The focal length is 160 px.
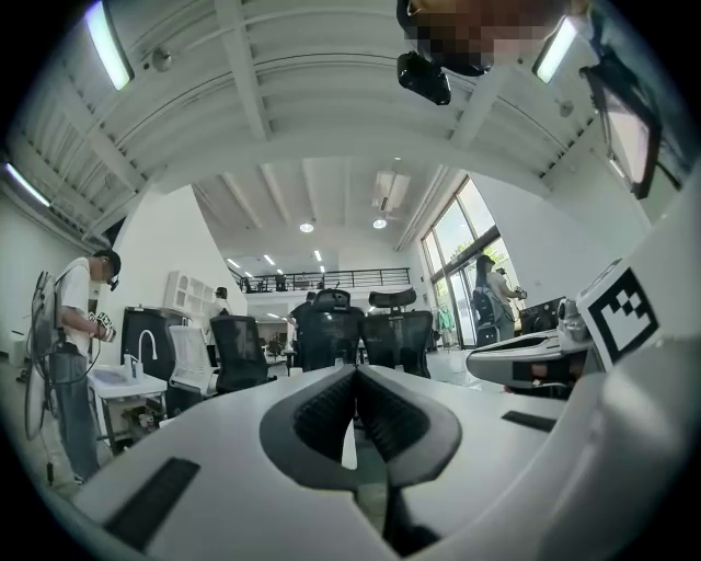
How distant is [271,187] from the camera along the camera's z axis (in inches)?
185.96

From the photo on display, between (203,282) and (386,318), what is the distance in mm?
3648

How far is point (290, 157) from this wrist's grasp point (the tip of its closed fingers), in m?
1.68

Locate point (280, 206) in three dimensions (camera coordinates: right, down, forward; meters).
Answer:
(-2.535, -2.701, 5.428)

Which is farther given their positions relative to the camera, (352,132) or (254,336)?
(352,132)

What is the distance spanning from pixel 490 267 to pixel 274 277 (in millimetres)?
6798

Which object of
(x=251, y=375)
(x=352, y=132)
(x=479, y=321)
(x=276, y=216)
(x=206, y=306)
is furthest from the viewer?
(x=276, y=216)

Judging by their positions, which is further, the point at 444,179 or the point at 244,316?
the point at 444,179

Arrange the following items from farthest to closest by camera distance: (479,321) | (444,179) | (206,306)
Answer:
(444,179) → (206,306) → (479,321)

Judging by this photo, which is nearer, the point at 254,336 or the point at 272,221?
the point at 254,336

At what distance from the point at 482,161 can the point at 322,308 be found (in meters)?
2.20

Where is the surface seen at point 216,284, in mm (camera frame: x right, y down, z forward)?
(-3090, 76, 3183)

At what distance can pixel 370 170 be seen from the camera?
4.26 m

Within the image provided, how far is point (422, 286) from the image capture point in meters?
5.61

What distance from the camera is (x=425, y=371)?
1.11 meters

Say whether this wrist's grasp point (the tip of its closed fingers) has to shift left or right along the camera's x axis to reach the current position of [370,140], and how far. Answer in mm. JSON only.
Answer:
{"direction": "right", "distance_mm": 170}

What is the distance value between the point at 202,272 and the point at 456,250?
251.24 inches

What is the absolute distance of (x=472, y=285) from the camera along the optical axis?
3.83 meters

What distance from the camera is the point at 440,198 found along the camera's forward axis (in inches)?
159.25

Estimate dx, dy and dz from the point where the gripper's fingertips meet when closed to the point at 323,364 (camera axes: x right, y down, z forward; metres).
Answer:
(-0.208, 0.557, 1.015)

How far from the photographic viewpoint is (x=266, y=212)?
18.903ft

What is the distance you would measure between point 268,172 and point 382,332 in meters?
5.62

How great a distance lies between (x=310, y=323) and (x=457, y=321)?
4.82m

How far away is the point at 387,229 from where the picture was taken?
6443 mm

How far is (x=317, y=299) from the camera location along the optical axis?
1208 millimetres

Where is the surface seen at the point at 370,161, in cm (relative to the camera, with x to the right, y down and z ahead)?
(54.6, -331.6, 398.6)

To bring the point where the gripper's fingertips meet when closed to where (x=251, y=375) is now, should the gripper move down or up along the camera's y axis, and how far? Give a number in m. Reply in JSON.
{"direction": "down", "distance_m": 0.640}
